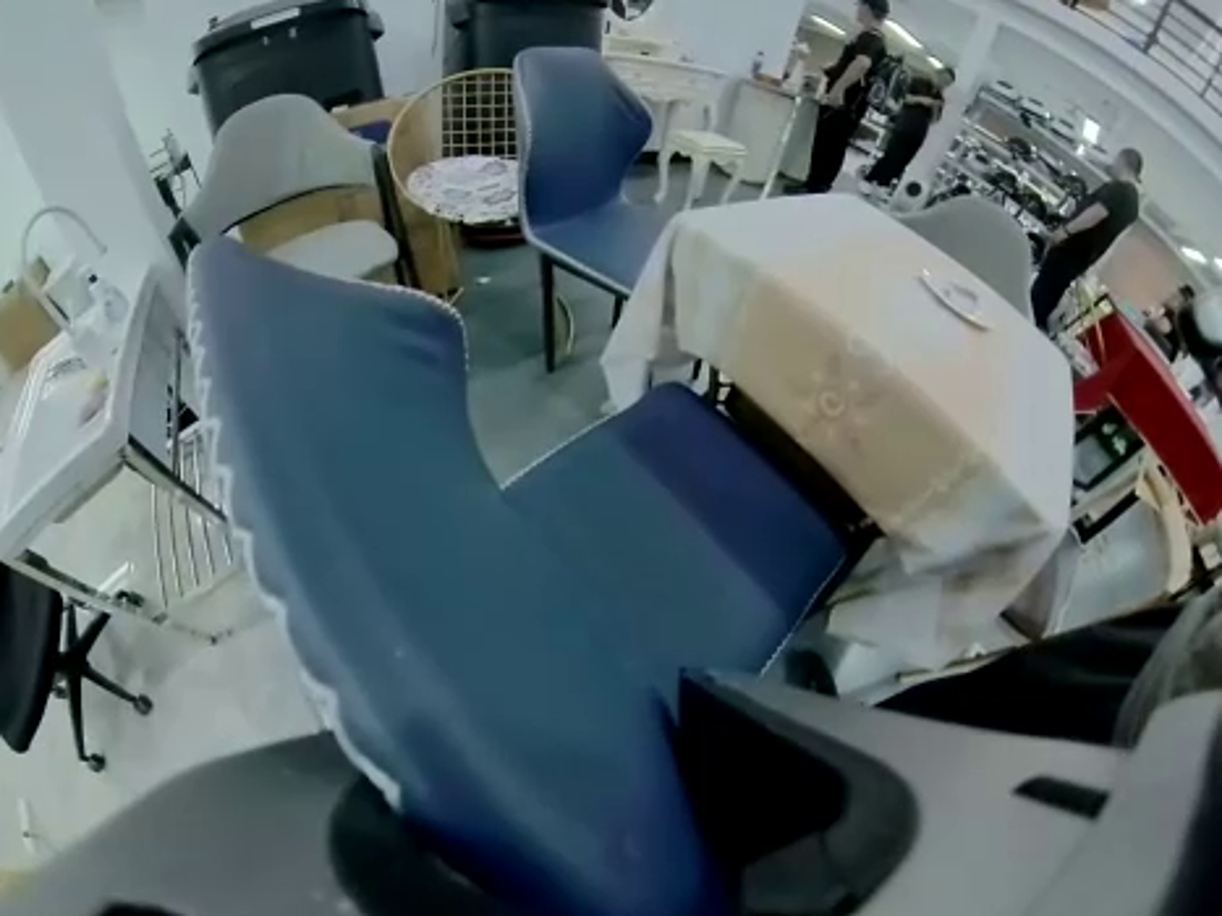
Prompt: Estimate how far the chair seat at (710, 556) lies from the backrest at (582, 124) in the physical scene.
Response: Around 0.956m.

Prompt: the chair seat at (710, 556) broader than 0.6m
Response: No.

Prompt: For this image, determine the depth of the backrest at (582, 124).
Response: Around 0.710m.

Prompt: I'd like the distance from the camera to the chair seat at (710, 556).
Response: Around 0.484m.

